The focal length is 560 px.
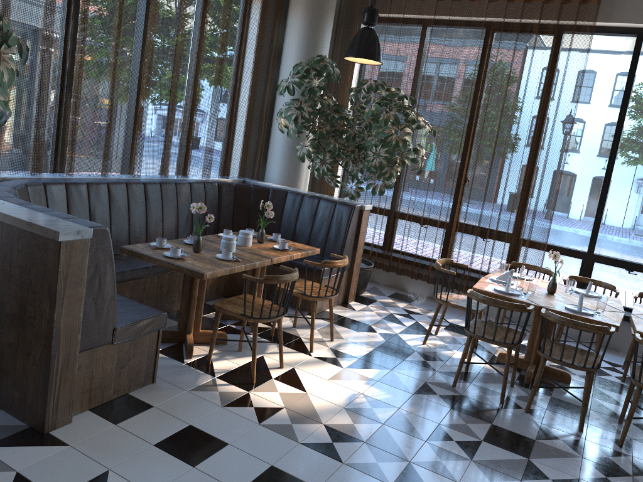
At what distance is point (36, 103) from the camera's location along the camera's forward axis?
453cm

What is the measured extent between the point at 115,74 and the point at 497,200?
446 centimetres

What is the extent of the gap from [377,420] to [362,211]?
2.84m

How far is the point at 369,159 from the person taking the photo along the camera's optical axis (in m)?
6.09

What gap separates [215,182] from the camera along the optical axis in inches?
247

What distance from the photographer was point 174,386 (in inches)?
151

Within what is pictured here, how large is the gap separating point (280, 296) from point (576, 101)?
3.89m

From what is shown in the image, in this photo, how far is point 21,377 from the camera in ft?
10.2

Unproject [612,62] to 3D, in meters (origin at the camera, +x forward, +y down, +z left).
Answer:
(6.31, -1.76, -3.30)

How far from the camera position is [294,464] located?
10.3 ft

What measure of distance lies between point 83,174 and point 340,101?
3611 millimetres

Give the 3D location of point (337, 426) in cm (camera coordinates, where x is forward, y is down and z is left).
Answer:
(363, 137, -10)

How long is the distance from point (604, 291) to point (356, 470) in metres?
3.76

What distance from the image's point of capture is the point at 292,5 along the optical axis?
7.03 m

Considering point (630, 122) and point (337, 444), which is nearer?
point (337, 444)

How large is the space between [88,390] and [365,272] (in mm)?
3925

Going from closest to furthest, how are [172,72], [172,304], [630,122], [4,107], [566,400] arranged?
1. [4,107]
2. [566,400]
3. [172,304]
4. [172,72]
5. [630,122]

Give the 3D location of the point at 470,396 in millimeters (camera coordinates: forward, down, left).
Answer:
(4405, 1423, -1181)

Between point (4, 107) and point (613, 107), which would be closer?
point (4, 107)

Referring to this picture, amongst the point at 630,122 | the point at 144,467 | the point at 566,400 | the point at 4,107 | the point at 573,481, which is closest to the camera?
the point at 144,467

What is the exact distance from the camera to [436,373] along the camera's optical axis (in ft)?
15.7

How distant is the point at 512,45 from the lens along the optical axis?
6.39 m

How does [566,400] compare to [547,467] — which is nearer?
[547,467]
